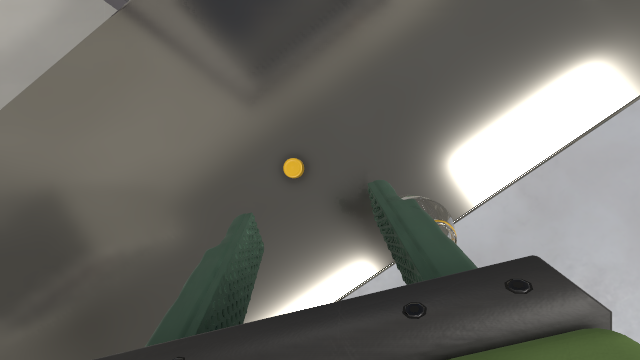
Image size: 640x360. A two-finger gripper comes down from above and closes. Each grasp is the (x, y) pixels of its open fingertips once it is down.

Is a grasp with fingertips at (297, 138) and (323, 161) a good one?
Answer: No

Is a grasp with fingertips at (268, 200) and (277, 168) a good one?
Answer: No

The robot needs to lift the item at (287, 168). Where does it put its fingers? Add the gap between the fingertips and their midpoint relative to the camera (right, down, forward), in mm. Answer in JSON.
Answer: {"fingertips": [[290, 184], [298, 152]], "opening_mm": 52, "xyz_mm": [-40, -18, 504]}

